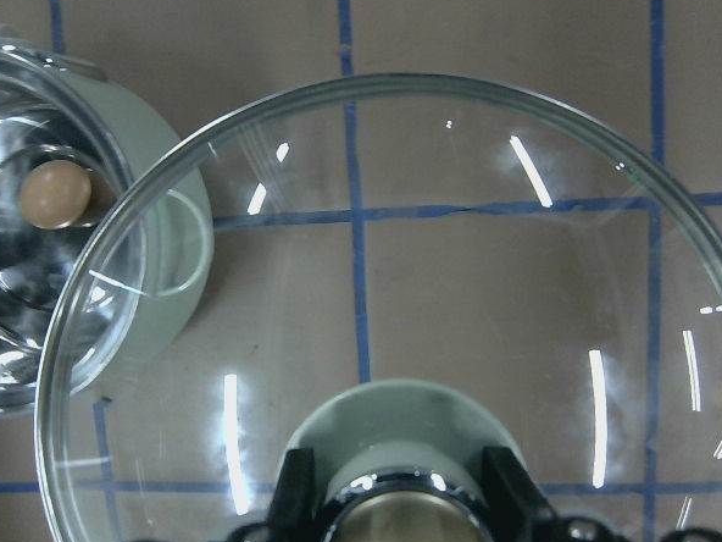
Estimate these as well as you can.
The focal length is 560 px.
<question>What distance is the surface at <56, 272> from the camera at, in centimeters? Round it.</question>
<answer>46 centimeters</answer>
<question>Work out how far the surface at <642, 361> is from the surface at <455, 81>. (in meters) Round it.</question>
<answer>0.36 meters</answer>
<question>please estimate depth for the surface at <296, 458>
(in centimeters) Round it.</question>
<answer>15 centimeters</answer>
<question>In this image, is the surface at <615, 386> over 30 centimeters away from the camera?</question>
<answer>yes</answer>
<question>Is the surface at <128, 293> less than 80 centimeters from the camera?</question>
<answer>yes</answer>
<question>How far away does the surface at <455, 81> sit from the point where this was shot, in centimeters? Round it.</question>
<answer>19 centimeters</answer>
